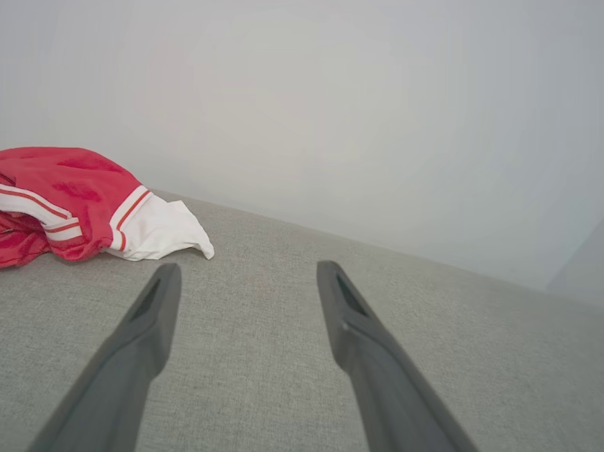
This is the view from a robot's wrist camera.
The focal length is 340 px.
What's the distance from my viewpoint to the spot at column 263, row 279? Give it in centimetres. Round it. 35 cm
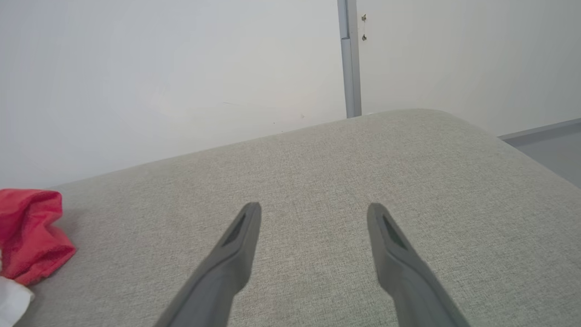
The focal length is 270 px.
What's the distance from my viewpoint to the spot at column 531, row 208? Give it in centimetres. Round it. 21 cm
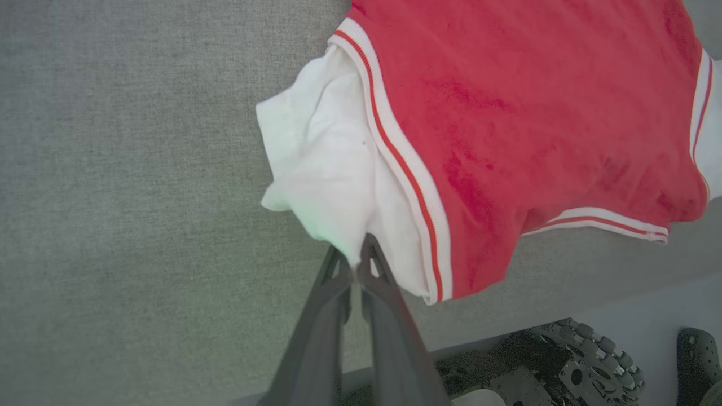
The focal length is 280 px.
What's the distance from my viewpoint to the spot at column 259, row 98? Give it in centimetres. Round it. 16 cm
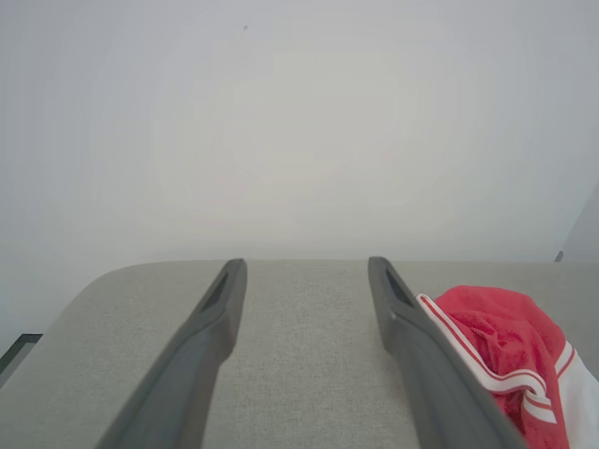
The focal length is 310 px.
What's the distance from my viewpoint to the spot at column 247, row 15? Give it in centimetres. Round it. 45 cm
